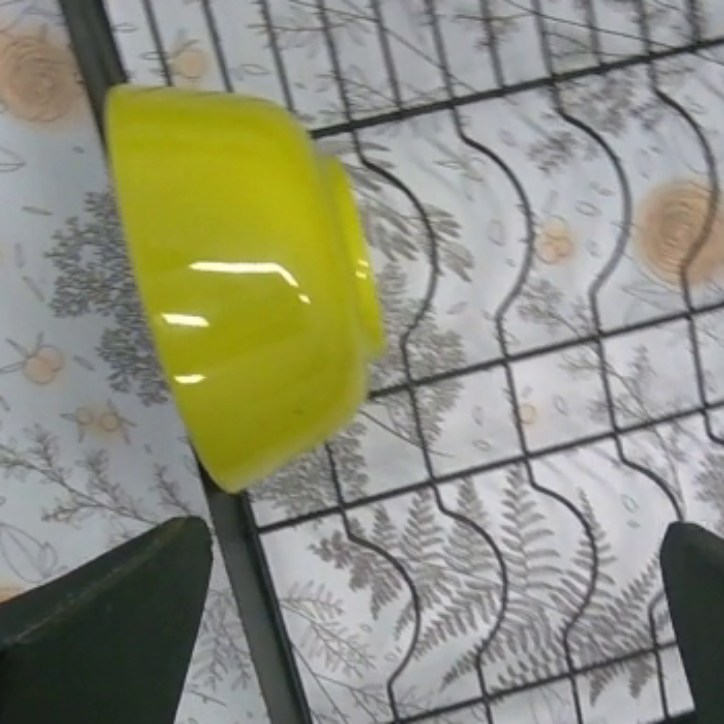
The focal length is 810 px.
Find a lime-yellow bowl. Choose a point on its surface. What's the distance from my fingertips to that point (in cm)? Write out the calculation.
Where the fingertips would meet: pixel (433, 542), depth ≈ 14.9 cm
Lime-yellow bowl: pixel (238, 218), depth ≈ 18.2 cm
Forward = object depth − fingertip depth = 18.2 − 14.9 = 3.3 cm
Right of the fingertips ≈ -4.4 cm
Down from the fingertips ≈ -6.9 cm
Straight-line distance = √(forward² + right² + down²) = √(3.3² + (-4.4)² + (-6.9)²) = 8.8 cm
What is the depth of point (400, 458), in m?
0.317
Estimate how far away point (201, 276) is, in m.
0.179
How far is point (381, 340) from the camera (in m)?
0.222
